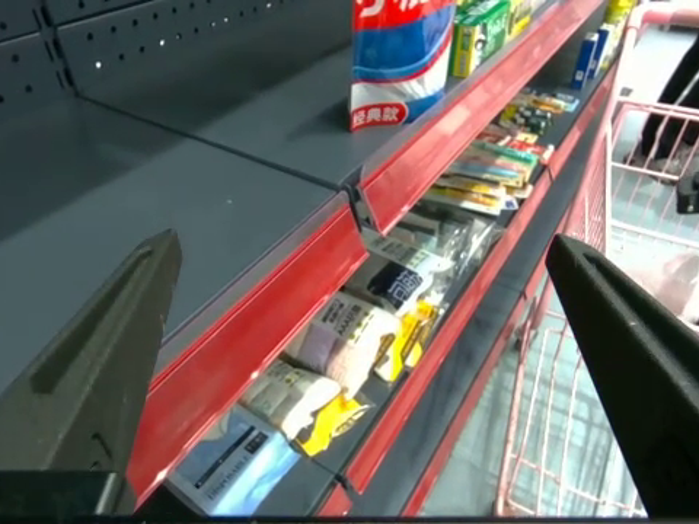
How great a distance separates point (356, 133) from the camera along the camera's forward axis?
351 mm

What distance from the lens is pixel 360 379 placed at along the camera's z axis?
62.4 centimetres

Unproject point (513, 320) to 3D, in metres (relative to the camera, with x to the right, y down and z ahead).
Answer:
(0.424, 0.154, 1.265)

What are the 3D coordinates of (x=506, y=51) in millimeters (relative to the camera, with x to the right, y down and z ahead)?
(153, -206, 481)

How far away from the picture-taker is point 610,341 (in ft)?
0.352

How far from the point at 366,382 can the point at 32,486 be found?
23.73 inches

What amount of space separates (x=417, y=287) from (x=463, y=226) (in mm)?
204

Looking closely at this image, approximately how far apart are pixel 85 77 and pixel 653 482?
1.681ft

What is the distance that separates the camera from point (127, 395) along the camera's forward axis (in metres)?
0.098

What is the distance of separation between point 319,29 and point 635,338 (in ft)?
1.805

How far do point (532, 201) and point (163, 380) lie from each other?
3.012 ft

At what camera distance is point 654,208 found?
1671 mm

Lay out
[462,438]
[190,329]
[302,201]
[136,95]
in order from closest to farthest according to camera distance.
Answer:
1. [190,329]
2. [302,201]
3. [136,95]
4. [462,438]

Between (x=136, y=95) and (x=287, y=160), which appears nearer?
(x=287, y=160)

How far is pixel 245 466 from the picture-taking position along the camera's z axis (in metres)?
0.527

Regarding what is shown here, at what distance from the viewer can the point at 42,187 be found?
1.069 ft

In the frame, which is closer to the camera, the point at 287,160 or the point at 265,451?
the point at 287,160

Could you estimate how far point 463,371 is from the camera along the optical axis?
1106mm

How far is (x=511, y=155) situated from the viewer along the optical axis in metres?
1.064

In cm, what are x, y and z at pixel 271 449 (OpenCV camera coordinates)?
(-8.9, 21.4, 54.6)

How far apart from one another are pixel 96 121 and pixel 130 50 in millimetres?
118

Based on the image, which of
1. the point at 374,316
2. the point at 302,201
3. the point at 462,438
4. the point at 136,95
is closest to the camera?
the point at 302,201

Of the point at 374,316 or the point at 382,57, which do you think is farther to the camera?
the point at 374,316
